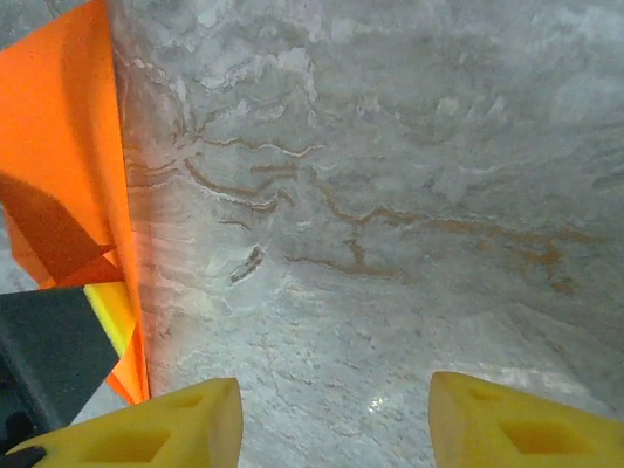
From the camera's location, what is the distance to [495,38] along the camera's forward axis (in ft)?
0.305

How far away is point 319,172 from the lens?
5.31 inches

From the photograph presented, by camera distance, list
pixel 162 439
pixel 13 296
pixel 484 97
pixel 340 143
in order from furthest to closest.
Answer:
pixel 13 296
pixel 340 143
pixel 484 97
pixel 162 439

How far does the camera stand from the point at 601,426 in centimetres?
6.6

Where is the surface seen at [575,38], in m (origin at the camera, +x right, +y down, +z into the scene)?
(0.050, -0.037, 0.083)

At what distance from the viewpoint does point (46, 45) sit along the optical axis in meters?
0.231

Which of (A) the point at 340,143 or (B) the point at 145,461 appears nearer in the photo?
(B) the point at 145,461

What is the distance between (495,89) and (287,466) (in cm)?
15.4

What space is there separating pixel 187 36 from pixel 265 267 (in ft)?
0.286

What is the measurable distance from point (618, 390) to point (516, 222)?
4.0 cm

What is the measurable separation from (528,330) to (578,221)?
28 millimetres

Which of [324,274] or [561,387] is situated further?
[324,274]

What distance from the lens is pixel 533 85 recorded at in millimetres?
90

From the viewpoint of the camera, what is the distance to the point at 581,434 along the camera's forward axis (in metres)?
0.065

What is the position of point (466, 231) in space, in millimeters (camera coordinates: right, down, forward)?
(37, -1, 107)

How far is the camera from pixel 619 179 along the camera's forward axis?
0.273 ft

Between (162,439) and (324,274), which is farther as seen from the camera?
(324,274)

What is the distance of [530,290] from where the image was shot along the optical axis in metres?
0.099

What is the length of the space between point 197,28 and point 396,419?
144 millimetres

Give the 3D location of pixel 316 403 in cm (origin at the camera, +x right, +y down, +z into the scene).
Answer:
(0.2, 5.8, 15.8)

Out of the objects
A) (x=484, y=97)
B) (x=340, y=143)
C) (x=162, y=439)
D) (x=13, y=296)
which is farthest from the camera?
(x=13, y=296)

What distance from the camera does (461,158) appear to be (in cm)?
10.4

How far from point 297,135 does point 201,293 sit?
0.289ft
